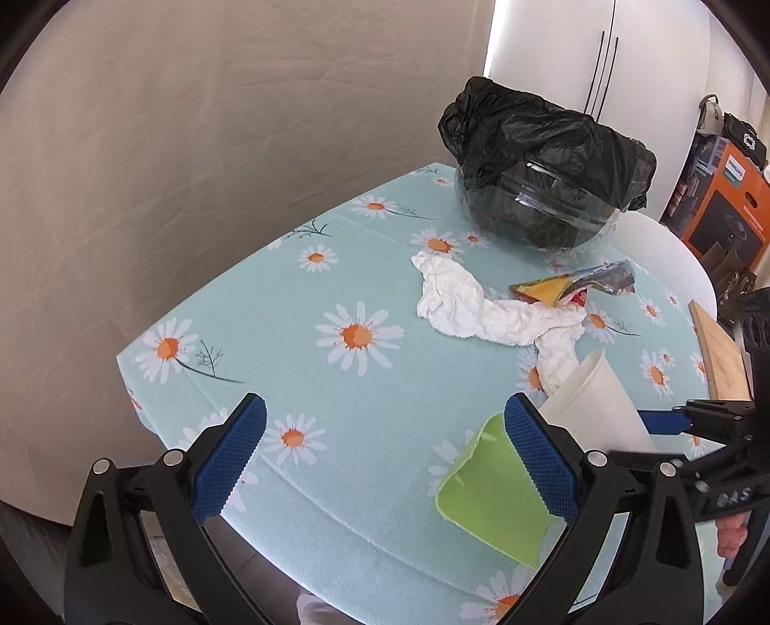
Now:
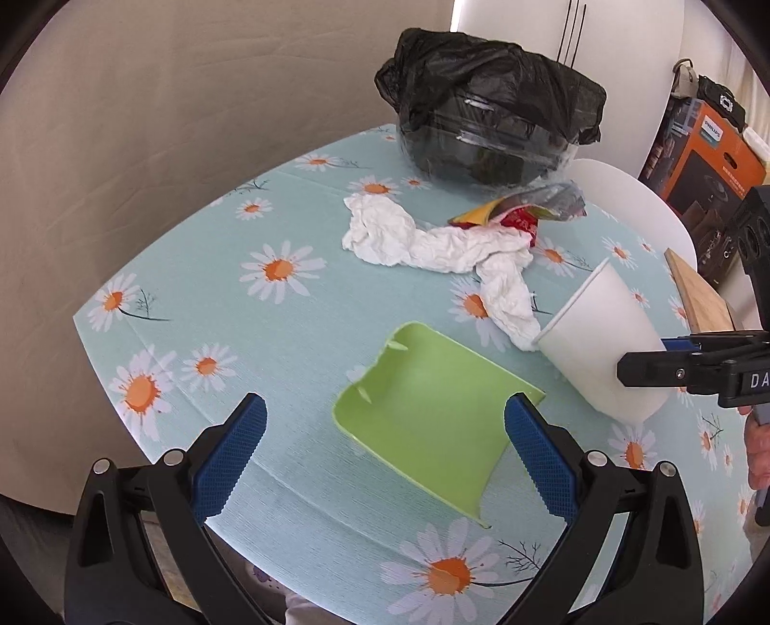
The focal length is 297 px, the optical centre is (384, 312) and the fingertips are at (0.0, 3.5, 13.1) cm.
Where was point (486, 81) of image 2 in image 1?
[558, 151]
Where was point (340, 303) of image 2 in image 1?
[422, 377]
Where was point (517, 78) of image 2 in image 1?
[587, 151]
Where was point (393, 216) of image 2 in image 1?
[465, 285]
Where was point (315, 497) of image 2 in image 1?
[409, 558]
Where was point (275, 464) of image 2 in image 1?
[372, 531]
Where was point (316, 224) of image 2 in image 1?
[387, 284]
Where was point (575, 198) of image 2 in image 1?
[626, 274]
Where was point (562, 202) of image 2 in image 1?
[614, 276]
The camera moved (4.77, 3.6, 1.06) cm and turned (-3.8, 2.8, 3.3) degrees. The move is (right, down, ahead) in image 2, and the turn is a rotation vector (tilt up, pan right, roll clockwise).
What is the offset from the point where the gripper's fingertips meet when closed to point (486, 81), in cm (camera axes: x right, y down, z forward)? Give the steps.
Same point in image 1: (558, 151)
Lens distortion: too large to triangulate
Depth: about 18.9 cm
Right of the camera: about 8.9 cm
Down from the camera: about -20.2 cm
Offset = (right, down, depth) - fingertips = (8.9, -20.2, 18.9) - (0.0, 3.5, 13.1) = (8.9, -23.7, 5.8) cm
Would the fingertips close on that exact spot? no
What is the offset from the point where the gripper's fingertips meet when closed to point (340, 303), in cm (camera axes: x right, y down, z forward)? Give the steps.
Same point in image 1: (422, 377)
Lens distortion: small
Corrected for the turn = (422, 377) rotated by (3.8, -2.8, -3.3) degrees = (410, 355)
Disparity in x = 410 - 340 = 70 px
Pixels from centre = 410 - 384 = 26 px
Depth = (focal length * move right - pixels from centre * move ahead) / disparity = (297 * 4.77 - 26 * 1.06) / 70 = (1416.69 - 27.56) / 70 = 1389.13 / 70 = 19.8 cm
Right of the camera = (x - centre x) * depth / focal length = (340 - 384) * 19.8 / 297 = -2.9 cm
Down from the camera = (y - centre y) * depth / focal length = (303 - 312) * 19.8 / 297 = -0.6 cm
Offset = (right, down, depth) - fingertips = (-2.9, -0.6, 19.8) - (0.0, 3.5, 13.1) = (-2.9, -4.1, 6.7) cm
Would the fingertips close on that exact spot? no
